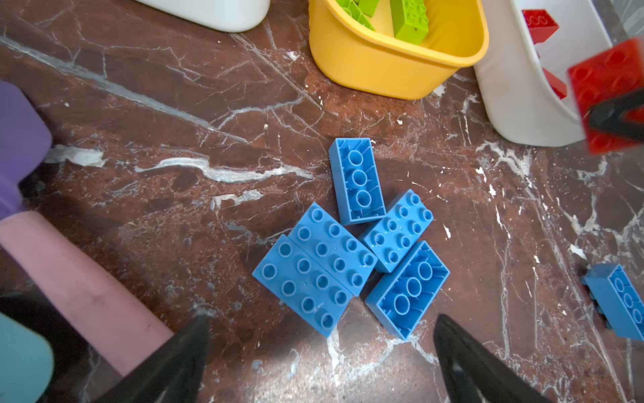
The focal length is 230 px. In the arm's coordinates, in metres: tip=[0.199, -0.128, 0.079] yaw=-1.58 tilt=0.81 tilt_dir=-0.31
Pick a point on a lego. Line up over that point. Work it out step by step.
Lego: pixel (289, 273)
Going straight down, the gripper lands at: (294, 312)
Error right in the picture ≈ -0.004 m
Error up in the picture ≈ 0.022 m
Picture right, in the arm's axes = (cos(yaw), sin(yaw)) = (cos(-1.58), sin(-1.58)) = (-0.009, -1.000)
Picture up, in the arm's axes = (-sin(yaw), cos(yaw)) = (1.000, -0.009)
Move = error right × picture right + error up × picture up = -0.004 × (-0.009, -1.000) + 0.022 × (1.000, -0.009) = (0.022, 0.004) m
New position = tip + move = (0.199, -0.128) + (0.022, 0.004) = (0.221, -0.124) m
Length of the move = √(0.022² + 0.004²) = 0.022 m
Already lined up (within 0.02 m)? 0.022 ≥ 0.02, so no
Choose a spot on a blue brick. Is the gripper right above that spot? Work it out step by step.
Blue brick: pixel (401, 297)
Going straight down, the gripper lands at: (294, 312)
Error right in the picture ≈ 0.080 m
Error up in the picture ≈ 0.006 m
Picture right, in the arm's axes = (cos(yaw), sin(yaw)) = (cos(-1.58), sin(-1.58)) = (-0.009, -1.000)
Picture up, in the arm's axes = (-sin(yaw), cos(yaw)) = (1.000, -0.009)
Move = error right × picture right + error up × picture up = 0.080 × (-0.009, -1.000) + 0.006 × (1.000, -0.009) = (0.005, -0.080) m
New position = tip + move = (0.199, -0.128) + (0.005, -0.080) = (0.204, -0.208) m
Length of the move = √(0.005² + (-0.080)²) = 0.080 m
Lined up (within 0.02 m)? 0.080 ≥ 0.02, so no
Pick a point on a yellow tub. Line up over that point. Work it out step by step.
Yellow tub: pixel (370, 62)
Going straight down, the gripper lands at: (294, 312)
Error right in the picture ≈ 0.053 m
Error up in the picture ≈ 0.177 m
Picture right, in the arm's axes = (cos(yaw), sin(yaw)) = (cos(-1.58), sin(-1.58)) = (-0.009, -1.000)
Picture up, in the arm's axes = (-sin(yaw), cos(yaw)) = (1.000, -0.009)
Move = error right × picture right + error up × picture up = 0.053 × (-0.009, -1.000) + 0.177 × (1.000, -0.009) = (0.177, -0.055) m
New position = tip + move = (0.199, -0.128) + (0.177, -0.055) = (0.376, -0.183) m
Length of the move = √(0.177² + (-0.055)²) = 0.185 m
Already lined up (within 0.02 m)? 0.185 ≥ 0.02, so no
